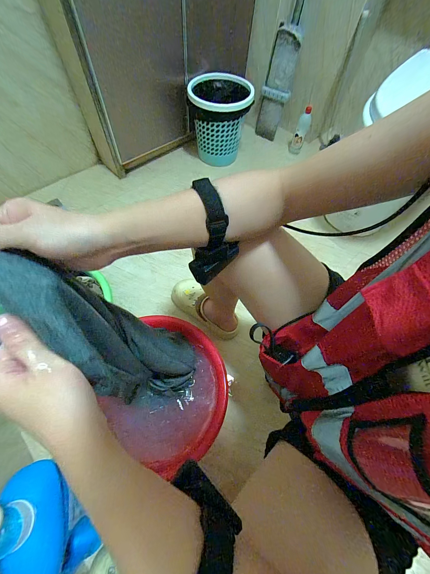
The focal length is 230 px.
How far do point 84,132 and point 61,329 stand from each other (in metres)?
1.095

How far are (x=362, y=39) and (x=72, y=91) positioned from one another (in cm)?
109.4

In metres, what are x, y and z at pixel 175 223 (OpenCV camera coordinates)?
(-0.044, -0.070, 0.261)

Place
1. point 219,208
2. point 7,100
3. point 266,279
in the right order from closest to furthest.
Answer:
point 219,208, point 266,279, point 7,100

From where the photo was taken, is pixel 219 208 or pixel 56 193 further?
pixel 56 193

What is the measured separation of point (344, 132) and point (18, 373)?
159.6 cm

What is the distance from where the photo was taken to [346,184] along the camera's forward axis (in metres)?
0.265

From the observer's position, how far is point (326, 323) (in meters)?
0.357

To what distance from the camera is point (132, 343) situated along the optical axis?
401 mm

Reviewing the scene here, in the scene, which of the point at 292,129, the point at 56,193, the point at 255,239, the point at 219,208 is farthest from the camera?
the point at 292,129

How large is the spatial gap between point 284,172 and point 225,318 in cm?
49.7

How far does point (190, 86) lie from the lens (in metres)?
0.930

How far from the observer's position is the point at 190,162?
1.126 metres

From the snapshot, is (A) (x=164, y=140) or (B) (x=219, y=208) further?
(A) (x=164, y=140)

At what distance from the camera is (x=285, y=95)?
3.513 ft

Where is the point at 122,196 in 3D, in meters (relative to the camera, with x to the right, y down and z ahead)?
(-0.388, -0.378, 0.992)

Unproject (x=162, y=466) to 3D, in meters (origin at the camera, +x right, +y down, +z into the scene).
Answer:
(-0.108, 0.372, 0.474)

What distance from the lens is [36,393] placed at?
0.558 ft

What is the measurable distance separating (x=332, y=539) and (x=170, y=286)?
0.701 meters

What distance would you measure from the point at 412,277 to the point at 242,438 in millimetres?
602

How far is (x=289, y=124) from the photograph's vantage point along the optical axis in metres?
1.227

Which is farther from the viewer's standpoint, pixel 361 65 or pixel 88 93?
pixel 361 65

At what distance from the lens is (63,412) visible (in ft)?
0.552
